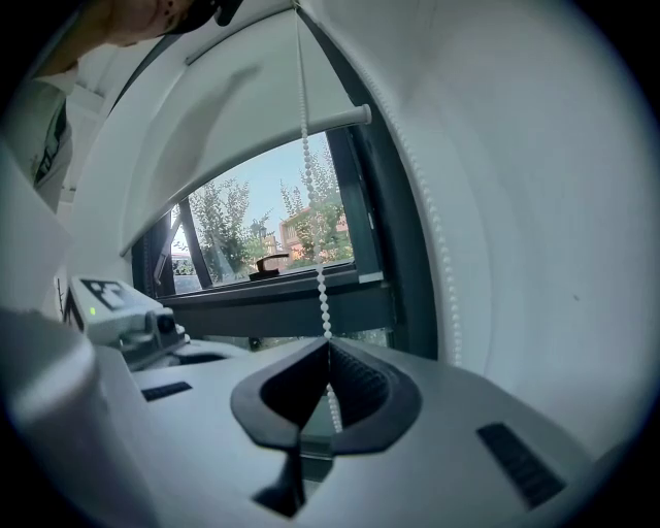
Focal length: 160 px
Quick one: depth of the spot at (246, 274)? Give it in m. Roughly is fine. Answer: ~0.52 meters.
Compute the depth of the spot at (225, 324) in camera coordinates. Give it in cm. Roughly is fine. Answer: ~26 centimeters.
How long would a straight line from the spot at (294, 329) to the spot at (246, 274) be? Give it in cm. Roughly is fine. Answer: ~38 centimeters.
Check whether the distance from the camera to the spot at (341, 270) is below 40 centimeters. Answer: Yes.
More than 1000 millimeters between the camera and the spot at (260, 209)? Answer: No.
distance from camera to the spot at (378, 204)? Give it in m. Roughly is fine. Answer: ~0.19 meters.
